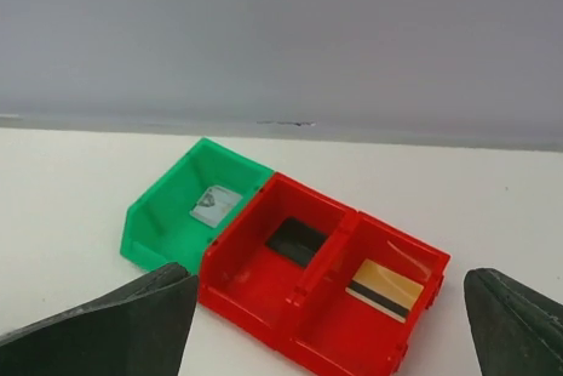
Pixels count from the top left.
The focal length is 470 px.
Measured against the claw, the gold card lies right.
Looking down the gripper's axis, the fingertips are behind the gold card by 227 mm.
